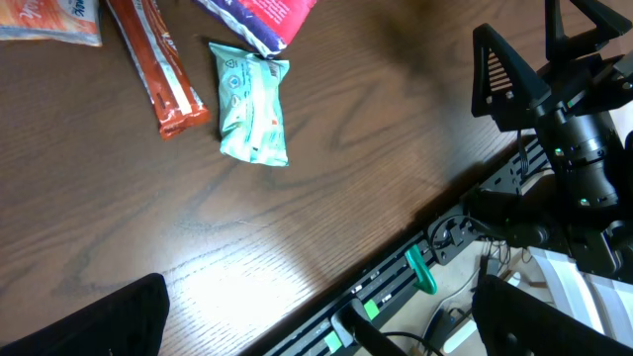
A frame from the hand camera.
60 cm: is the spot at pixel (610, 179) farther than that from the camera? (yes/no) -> no
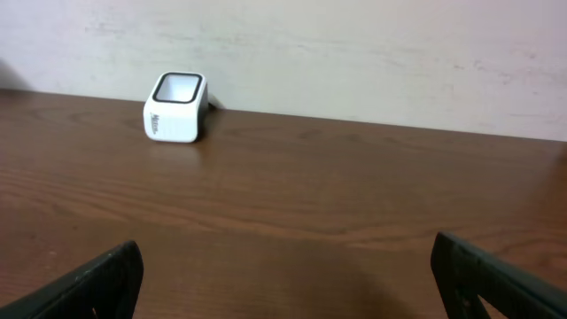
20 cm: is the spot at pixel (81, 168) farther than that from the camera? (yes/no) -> yes
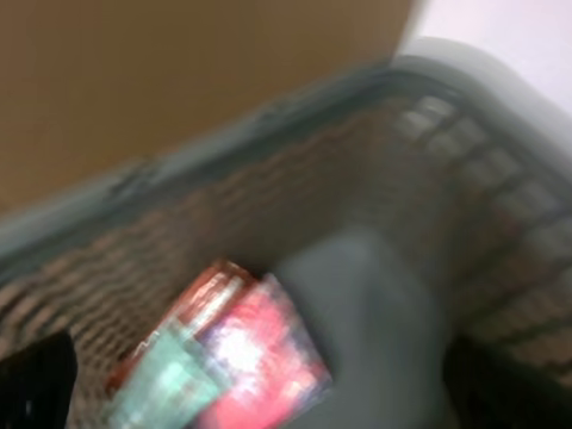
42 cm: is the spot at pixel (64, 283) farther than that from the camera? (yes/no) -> no
